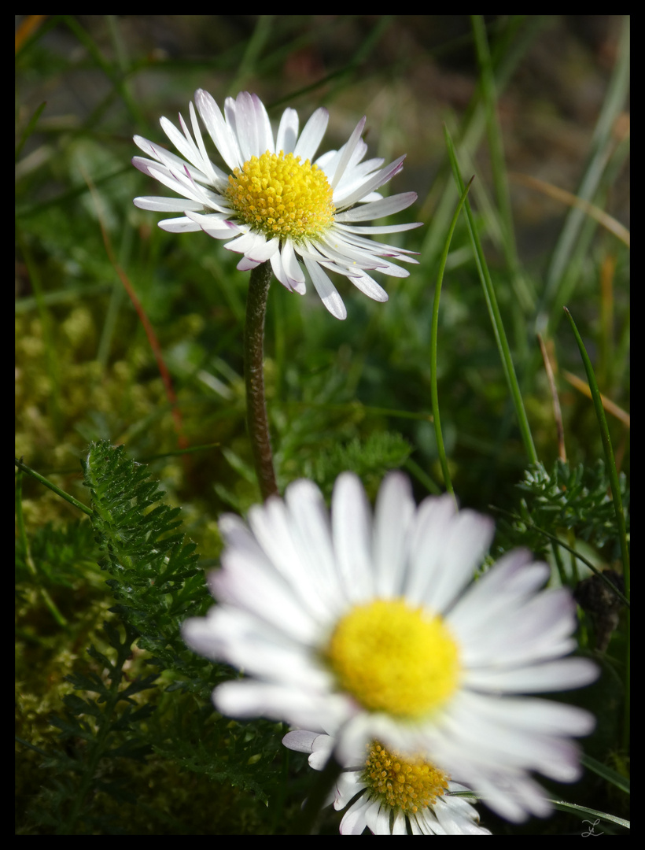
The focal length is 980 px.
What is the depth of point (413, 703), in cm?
5.7
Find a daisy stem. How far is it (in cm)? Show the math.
Location: (257, 378)
Opposite edges: (256, 266), (264, 499)
Size in the image = √((264 - 256)² + (499 - 266)²) = 233 px
Real size ≈ 2.0 cm
Distance = focal length × real size / size in the image = 980 × 2.0 / 233 = 8.4 cm
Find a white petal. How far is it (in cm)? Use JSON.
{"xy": [353, 535], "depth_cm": 6.4}
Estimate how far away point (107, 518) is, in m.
0.073
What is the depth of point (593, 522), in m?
0.088
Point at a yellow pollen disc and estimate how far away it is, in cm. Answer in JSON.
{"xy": [394, 659], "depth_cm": 5.8}
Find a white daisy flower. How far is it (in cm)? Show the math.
Location: (398, 636)
Opposite edges: (224, 551), (591, 728)
Size in the image = √((591 - 224)² + (728 - 551)²) = 407 px
Real size ≈ 2.4 cm
Distance = focal length × real size / size in the image = 980 × 2.4 / 407 = 5.8 cm
